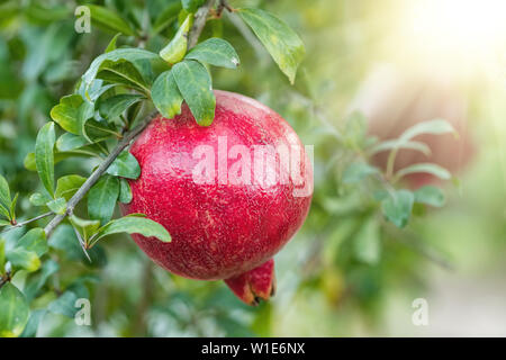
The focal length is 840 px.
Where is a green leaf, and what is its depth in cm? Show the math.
Pixel: (133, 228)
Opposite edges: (100, 228), (168, 232)
Apparent span = √((168 − 100)² + (232 − 228)²) = 68 px
True span ≈ 3.1 cm
Distance from the camera = focal length × true span ÷ apparent span = 840 × 3.1 ÷ 68 = 38.3 cm
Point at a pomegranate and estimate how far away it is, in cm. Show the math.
Pixel: (223, 192)
Opposite edges: (216, 91), (243, 300)
Apparent span = √((243 − 216)² + (300 − 91)²) = 211 px
True span ≈ 10.2 cm
Distance from the camera = focal length × true span ÷ apparent span = 840 × 10.2 ÷ 211 = 40.6 cm
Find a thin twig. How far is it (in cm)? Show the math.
Pixel: (97, 174)
Opposite edges: (46, 235), (155, 113)
Apparent span = √((155 − 46)² + (235 − 113)²) = 164 px
True span ≈ 7.9 cm
Distance from the camera = focal length × true span ÷ apparent span = 840 × 7.9 ÷ 164 = 40.5 cm
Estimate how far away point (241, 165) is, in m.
0.40
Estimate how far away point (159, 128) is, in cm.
41.4
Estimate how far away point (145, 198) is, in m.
0.41
